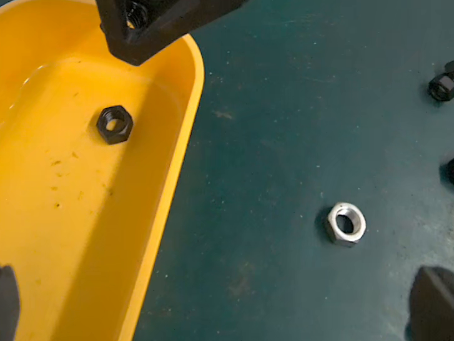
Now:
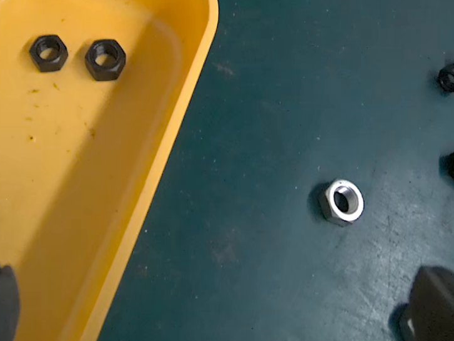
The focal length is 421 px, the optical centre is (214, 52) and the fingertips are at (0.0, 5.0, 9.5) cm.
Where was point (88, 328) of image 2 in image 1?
out of view
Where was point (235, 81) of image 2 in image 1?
[234, 124]
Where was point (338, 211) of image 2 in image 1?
[342, 233]
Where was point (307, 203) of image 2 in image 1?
[313, 229]
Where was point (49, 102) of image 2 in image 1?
[70, 171]
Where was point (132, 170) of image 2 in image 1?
[147, 221]
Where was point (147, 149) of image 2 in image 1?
[156, 198]
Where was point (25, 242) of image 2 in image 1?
[61, 301]
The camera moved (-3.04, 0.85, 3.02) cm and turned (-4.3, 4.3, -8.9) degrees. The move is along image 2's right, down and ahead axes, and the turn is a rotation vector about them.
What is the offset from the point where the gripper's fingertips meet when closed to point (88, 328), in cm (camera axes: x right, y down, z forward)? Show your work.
Same point in image 1: out of view, so can't triangulate
Depth by eye ≈ 16.3 cm
Right of the camera ≈ -4.9 cm
Down from the camera ≈ 10.0 cm
Offset = (right, down, depth) − fingertips = (-4.9, 10.0, 16.3) − (0.0, 5.0, 9.5) = (-4.9, 5.0, 6.8) cm
Between the fingers? no
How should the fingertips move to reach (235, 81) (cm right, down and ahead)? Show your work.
Same point in image 1: (234, 124)
Lens distortion: small
With the camera's turn undone = (234, 124) rotated by (4.3, -4.3, 8.9) degrees = (194, 92)
Parallax in x = 194 − 235 = -41 px
Pixels from centre = 194 − 214 = -20 px
Depth = (focal length × move right − pixels from centre × move ahead) ÷ parallax = (421 × (-3.04) − (-20) × 3.02) ÷ (-41) = (-1279.84 − (-60.4)) ÷ (-41) = -1219.44 ÷ (-41) = 29.7 cm
Right of the camera ≈ 1.5 cm
Down from the camera ≈ 1.9 cm
Offset = (right, down, depth) − fingertips = (1.5, 1.9, 29.7) − (0.0, 5.0, 9.5) = (1.5, -3.1, 20.2) cm
Between the fingers? no
